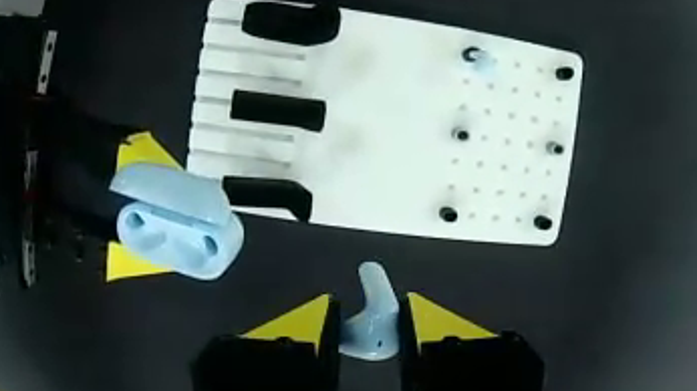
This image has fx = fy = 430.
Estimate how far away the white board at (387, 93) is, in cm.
31.8
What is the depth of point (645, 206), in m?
0.343
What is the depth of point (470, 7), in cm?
31.6
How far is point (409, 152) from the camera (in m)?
0.311
